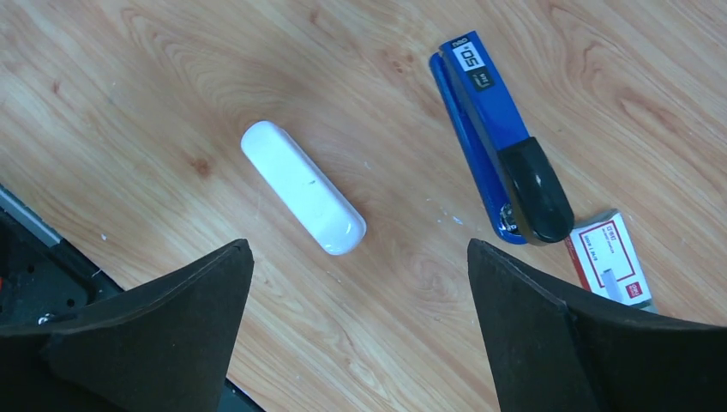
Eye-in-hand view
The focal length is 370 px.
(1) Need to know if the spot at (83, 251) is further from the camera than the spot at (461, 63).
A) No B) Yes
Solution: B) Yes
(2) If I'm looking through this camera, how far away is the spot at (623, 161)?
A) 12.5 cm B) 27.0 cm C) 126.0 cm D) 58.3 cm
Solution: B) 27.0 cm
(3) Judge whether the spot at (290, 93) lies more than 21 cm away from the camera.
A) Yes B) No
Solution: A) Yes
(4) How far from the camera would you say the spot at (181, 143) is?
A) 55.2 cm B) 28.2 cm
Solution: B) 28.2 cm
